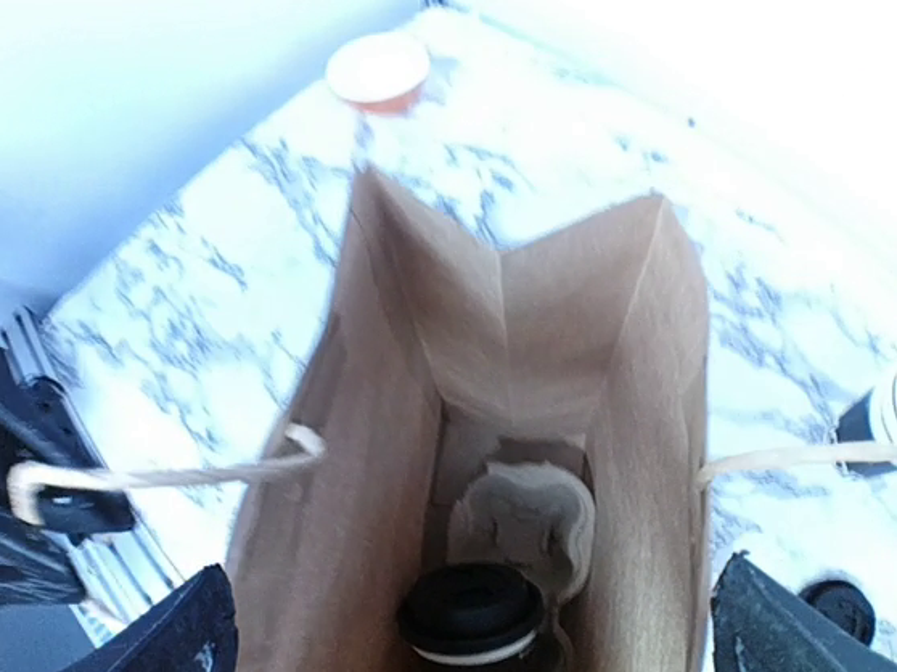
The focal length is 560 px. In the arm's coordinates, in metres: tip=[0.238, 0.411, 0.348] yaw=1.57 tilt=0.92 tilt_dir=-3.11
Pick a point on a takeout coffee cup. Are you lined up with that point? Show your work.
Takeout coffee cup: at (470, 618)
Where the gripper would land if it went straight down: (490, 589)
Offset right in the picture ≈ -0.011 m
Offset up in the picture ≈ -0.016 m
Picture right, in the arm's axes = (cos(yaw), sin(yaw)) = (cos(1.57), sin(1.57)) = (0.001, 1.000)
Picture up, in the arm's axes = (-sin(yaw), cos(yaw)) = (-1.000, 0.001)
Move = offset right × picture right + offset up × picture up = -0.011 × (0.001, 1.000) + (-0.016) × (-1.000, 0.001) = (0.016, -0.011) m
Target = tip + move = (0.238, 0.411) + (0.016, -0.011) = (0.254, 0.400) m
Length of the move = √(0.016² + (-0.011)²) = 0.019 m
Lined up (within 0.02 m)? 0.019 < 0.02, so yes
